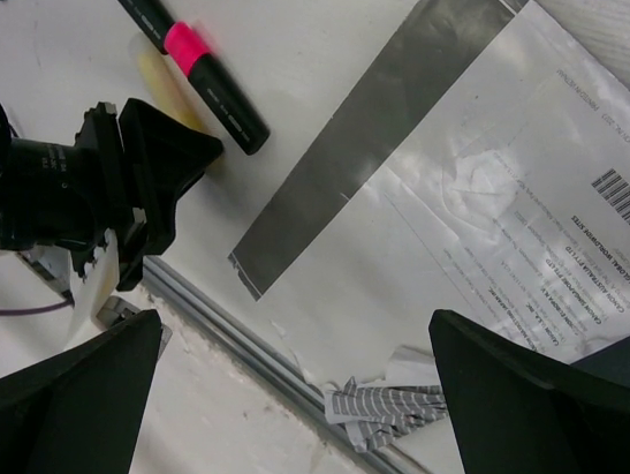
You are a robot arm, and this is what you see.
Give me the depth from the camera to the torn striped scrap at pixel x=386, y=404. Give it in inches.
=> 10.9 in
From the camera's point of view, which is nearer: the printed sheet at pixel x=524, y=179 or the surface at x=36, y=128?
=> The printed sheet at pixel x=524, y=179
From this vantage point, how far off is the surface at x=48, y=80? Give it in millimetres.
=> 457 mm
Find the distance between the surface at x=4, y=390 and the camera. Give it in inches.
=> 3.2 in
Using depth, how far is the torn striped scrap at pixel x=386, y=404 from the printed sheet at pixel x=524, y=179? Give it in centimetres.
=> 15.3 cm
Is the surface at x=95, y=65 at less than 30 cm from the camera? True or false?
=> False
